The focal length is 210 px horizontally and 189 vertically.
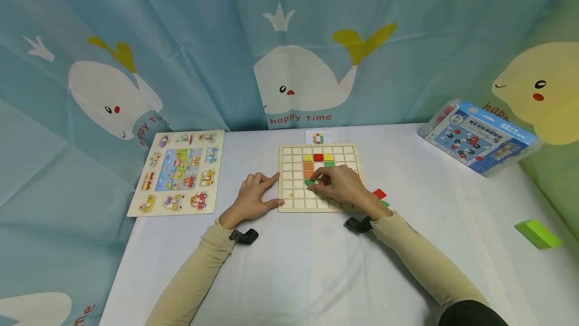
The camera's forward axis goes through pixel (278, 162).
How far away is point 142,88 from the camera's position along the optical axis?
0.553 meters

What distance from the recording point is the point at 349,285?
0.439m

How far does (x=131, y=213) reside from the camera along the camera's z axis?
54.9cm

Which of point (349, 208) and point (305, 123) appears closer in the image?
point (349, 208)

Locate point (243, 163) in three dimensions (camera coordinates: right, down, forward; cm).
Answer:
(-10.1, 0.4, 61.7)

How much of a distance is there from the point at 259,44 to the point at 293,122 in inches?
11.51

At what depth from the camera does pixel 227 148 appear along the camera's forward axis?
2.149 ft

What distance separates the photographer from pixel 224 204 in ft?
1.829

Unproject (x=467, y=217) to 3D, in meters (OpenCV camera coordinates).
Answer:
(0.440, 0.140, 0.499)

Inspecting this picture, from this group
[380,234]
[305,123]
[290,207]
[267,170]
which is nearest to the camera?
[380,234]

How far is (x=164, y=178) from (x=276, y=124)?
36.5 cm

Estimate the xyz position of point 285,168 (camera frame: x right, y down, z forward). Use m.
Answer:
(0.019, 0.018, 0.599)

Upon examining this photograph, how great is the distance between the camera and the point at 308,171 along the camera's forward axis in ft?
1.923

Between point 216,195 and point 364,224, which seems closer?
point 364,224

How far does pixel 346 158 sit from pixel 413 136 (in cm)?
22.4

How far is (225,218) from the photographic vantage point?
18.46 inches

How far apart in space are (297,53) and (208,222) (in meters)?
0.482

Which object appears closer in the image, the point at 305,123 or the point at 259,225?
the point at 259,225

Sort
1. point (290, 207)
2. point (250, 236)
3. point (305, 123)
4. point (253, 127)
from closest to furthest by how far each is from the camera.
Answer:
point (250, 236) → point (290, 207) → point (305, 123) → point (253, 127)

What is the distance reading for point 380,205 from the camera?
1.446ft

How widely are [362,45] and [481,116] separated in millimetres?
341

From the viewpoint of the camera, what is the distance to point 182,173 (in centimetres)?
61.1

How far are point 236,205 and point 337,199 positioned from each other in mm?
230
